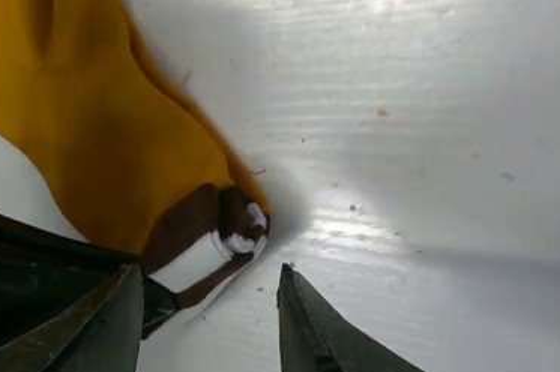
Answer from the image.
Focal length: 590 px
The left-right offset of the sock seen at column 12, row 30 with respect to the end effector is 3.5 inches left.
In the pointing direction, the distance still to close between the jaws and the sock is 5.3 inches.
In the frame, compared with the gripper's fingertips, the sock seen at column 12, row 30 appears higher.
